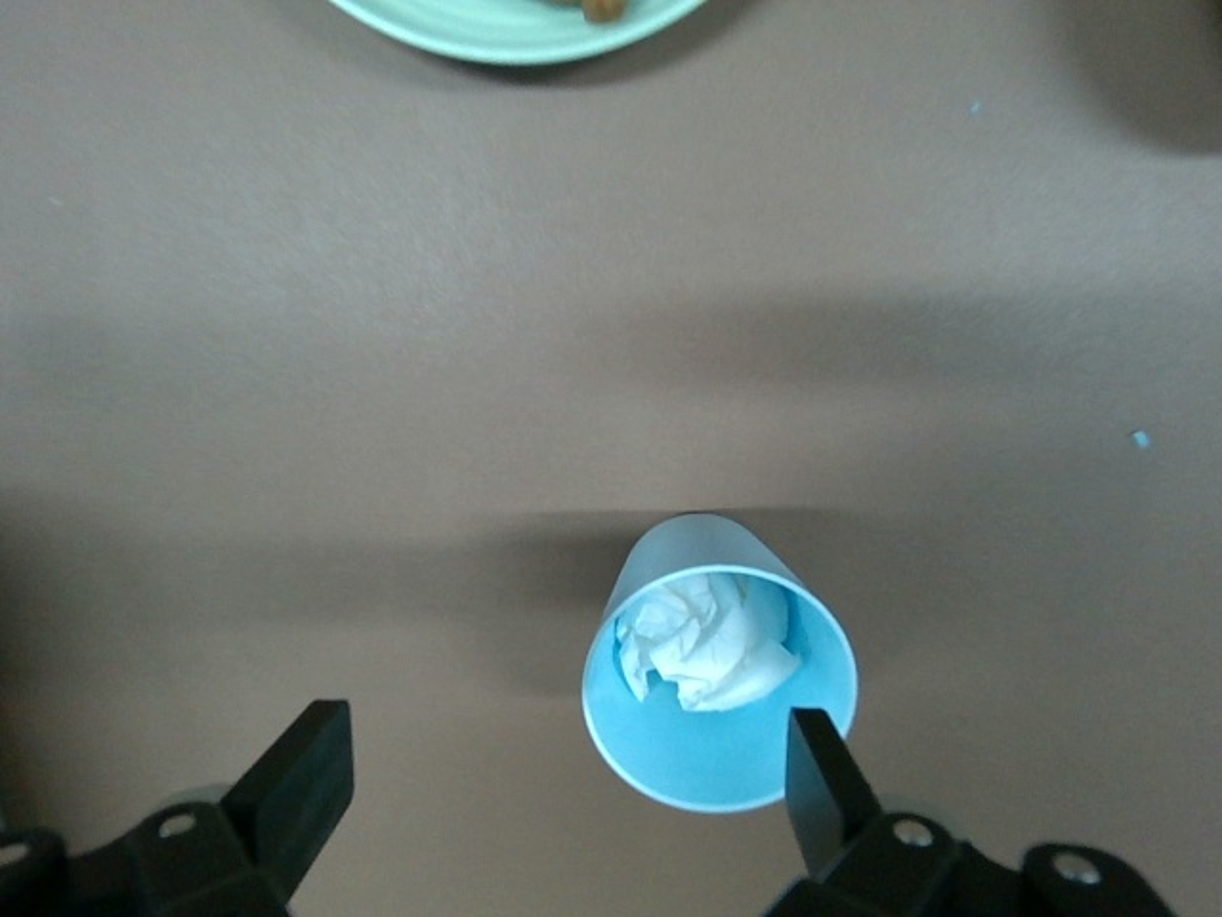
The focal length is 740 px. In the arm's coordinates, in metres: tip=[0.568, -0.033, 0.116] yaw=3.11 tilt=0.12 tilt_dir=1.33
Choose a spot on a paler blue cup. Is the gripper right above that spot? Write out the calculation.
Paler blue cup: pixel (701, 763)
Going straight down, the gripper lands at: (598, 563)
Error right in the picture ≈ 0.034 m
Error up in the picture ≈ -0.042 m
Picture right, in the arm's axes = (cos(yaw), sin(yaw)) = (cos(3.11), sin(3.11)) = (-1.000, 0.032)
Picture up, in the arm's axes = (-sin(yaw), cos(yaw)) = (-0.032, -1.000)
Move = error right * picture right + error up * picture up = 0.034 * (-1.000, 0.032) + (-0.042) * (-0.032, -1.000) = (-0.033, 0.043) m
Goal = tip + move = (0.568, -0.033) + (-0.033, 0.043) = (0.535, 0.010) m
Distance to move = sqrt((-0.033)^2 + 0.043^2) = 0.054 m
Lined up (within 0.02 m)? 0.054 >= 0.02, so no
